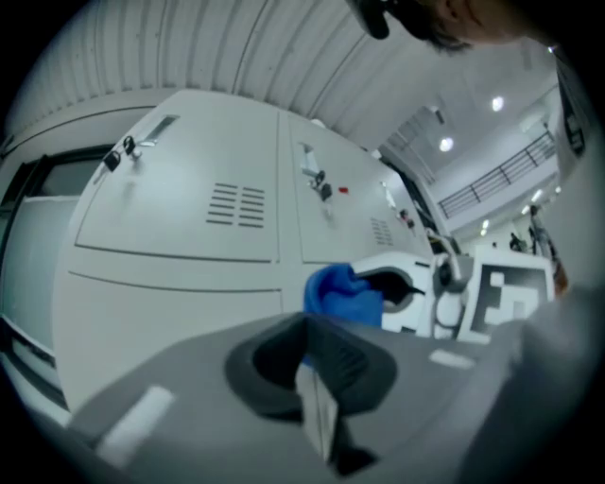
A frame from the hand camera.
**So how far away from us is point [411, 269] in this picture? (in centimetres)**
11.8 centimetres

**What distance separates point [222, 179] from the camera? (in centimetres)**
16.8 centimetres

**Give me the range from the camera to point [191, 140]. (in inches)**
6.5 inches

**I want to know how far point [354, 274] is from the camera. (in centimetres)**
14.2 centimetres

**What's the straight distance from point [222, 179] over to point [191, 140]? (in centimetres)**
10.5 centimetres

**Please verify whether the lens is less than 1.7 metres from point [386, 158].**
no

